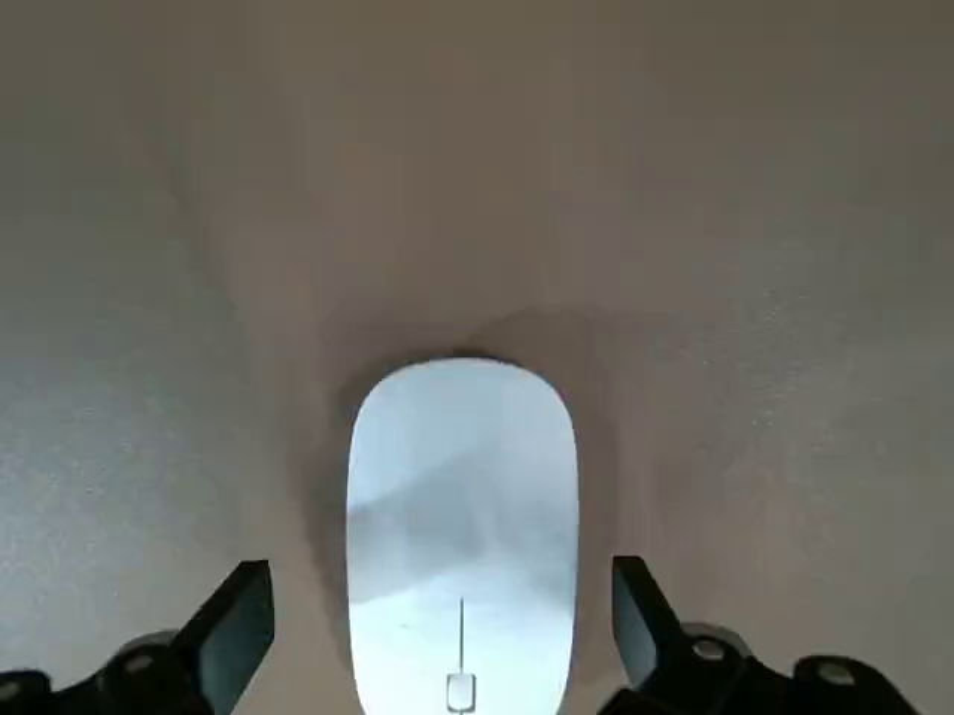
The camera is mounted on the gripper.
Move the jaws to point at the white mouse located at (464,523): how far each way, in m? 0.005 to the right; 0.016 up
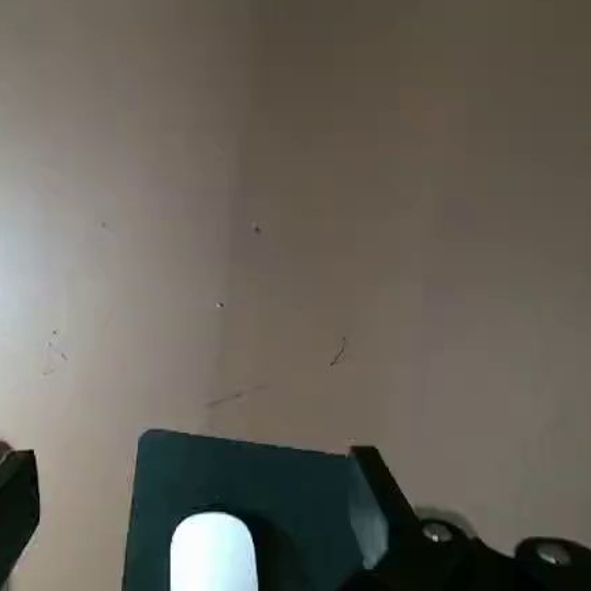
Move the jaws to point at the mouse: how far each way, in m? 0.001 to the right; 0.144 down
